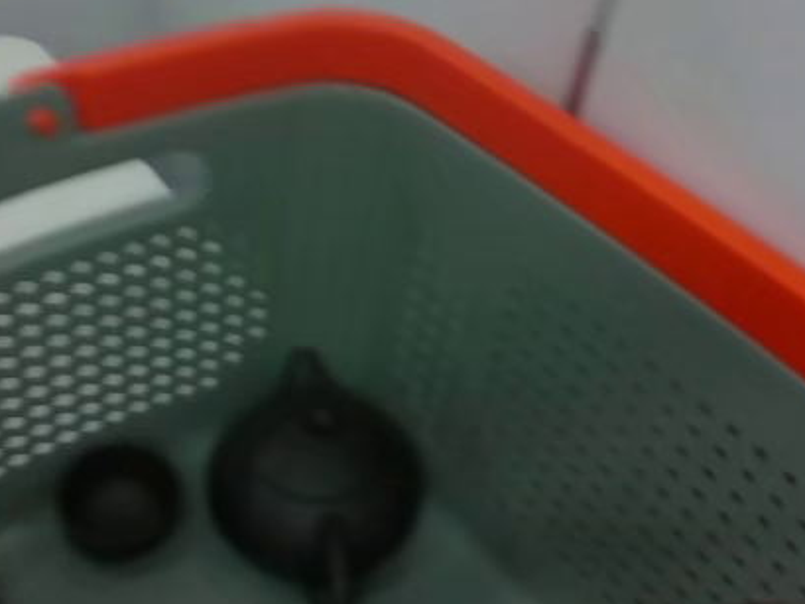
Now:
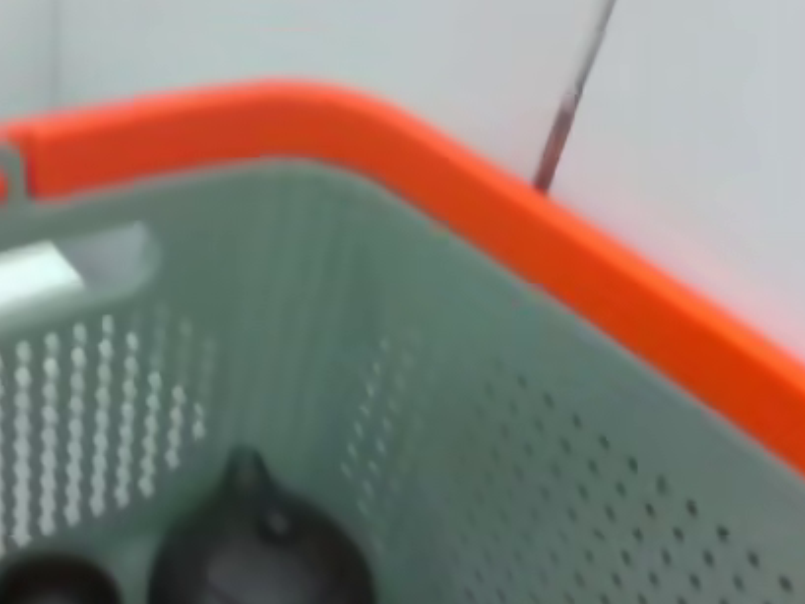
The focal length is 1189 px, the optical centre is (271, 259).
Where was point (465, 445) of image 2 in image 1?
[499, 348]
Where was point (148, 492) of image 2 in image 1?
[213, 388]
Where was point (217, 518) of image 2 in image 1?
[271, 411]
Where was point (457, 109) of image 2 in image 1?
[498, 17]
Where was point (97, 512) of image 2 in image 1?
[164, 406]
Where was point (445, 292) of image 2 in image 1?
[477, 204]
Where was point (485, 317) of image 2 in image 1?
[514, 229]
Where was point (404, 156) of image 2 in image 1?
[436, 72]
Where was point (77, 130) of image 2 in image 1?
[115, 63]
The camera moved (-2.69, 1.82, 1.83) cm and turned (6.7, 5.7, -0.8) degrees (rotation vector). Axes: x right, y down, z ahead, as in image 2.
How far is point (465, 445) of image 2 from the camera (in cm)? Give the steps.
Match in image 1: (499, 348)
Lens distortion: small
With the camera's turn undone = (499, 348) rotated by (-6.7, -5.7, 0.8) degrees = (379, 490)
Disparity in x = 379 - 465 = -86 px
Pixels from centre = 379 - 271 = 108 px
Depth = (focal length * move right - pixels from centre * move ahead) / disparity = (1189 * (-2.69) - 108 * 1.83) / (-86) = (-3198.41 - 197.64) / (-86) = -3396.05 / (-86) = 39.5 cm
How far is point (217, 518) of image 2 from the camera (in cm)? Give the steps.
Match in image 1: (271, 411)
Lens distortion: small
With the camera's turn undone = (271, 411) rotated by (-6.7, -5.7, 0.8) degrees = (148, 556)
Disparity in x = 148 - 217 = -69 px
Pixels from centre = 148 - 271 = -123 px
Depth = (focal length * move right - pixels from centre * move ahead) / disparity = (1189 * (-2.69) - (-123) * 1.83) / (-69) = (-3198.41 - (-225.09)) / (-69) = -2973.32 / (-69) = 43.1 cm
